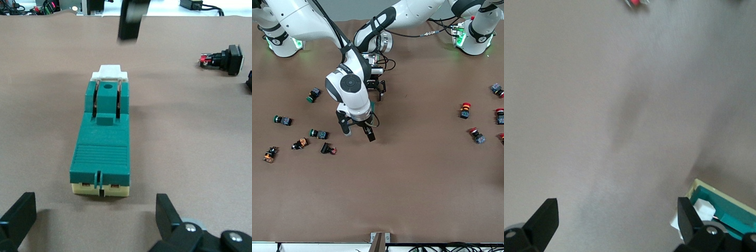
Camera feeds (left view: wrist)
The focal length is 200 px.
I'm about to grab the load switch at <101, 142>. How wide is it, in cm? Number only. 4.3
what depth is the load switch at <101, 142> at
[cm] Number only. 16.5
